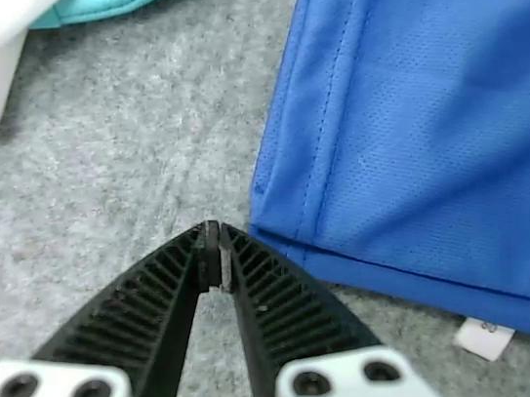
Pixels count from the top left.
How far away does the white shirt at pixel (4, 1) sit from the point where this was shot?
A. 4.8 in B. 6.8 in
A

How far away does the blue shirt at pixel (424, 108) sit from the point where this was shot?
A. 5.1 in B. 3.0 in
A

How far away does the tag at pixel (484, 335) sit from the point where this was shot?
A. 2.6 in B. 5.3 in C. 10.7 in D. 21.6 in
B

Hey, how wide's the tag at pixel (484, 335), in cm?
1.5 cm

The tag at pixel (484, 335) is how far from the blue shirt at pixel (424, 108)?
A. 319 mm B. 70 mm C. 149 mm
B

